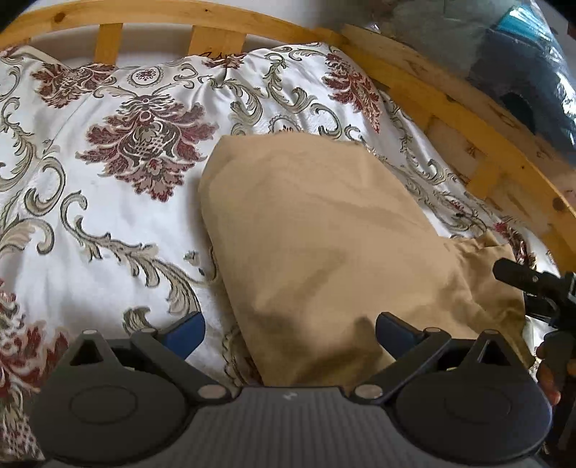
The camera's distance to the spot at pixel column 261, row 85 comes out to 15 inches.
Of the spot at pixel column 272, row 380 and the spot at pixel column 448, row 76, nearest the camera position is the spot at pixel column 272, row 380.
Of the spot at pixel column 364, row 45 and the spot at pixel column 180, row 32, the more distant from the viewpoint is the spot at pixel column 364, row 45.
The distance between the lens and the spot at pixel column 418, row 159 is 17 inches.
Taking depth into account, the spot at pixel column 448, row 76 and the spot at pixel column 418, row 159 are 8 inches apart.
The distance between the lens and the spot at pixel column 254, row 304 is 6 inches.
